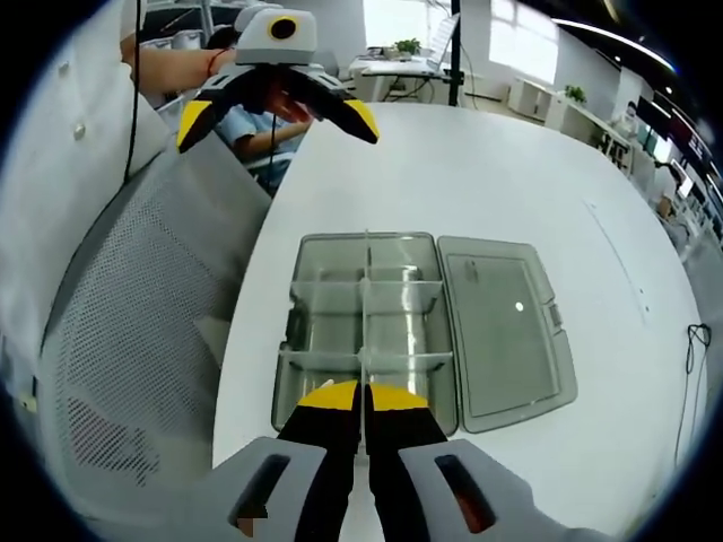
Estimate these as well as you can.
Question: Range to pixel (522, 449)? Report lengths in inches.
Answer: 5 in

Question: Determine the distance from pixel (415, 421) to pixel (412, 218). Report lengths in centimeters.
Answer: 24 cm

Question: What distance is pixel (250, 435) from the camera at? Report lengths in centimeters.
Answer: 15 cm

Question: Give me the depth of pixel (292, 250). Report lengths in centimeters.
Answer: 26 cm

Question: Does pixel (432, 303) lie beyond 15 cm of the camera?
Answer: yes

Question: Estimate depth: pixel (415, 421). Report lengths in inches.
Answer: 3 in

